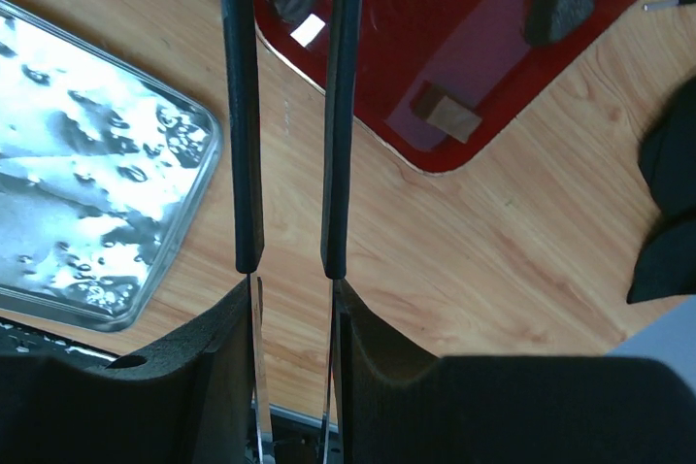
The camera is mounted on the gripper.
Query: From the viewpoint of the camera, is the shiny silver tray @ column 62, row 152 to the right or left of the glossy red tray @ column 450, row 44?
Result: Left.
Query: Moving the glossy red tray @ column 450, row 44 toward the shiny silver tray @ column 62, row 152: up or down, as seen in the picture?
Result: Down.
Query: If the gripper were moved 24 cm forward, would its fingertips pass beyond the glossy red tray @ column 450, row 44? Yes or no?
Result: Yes.
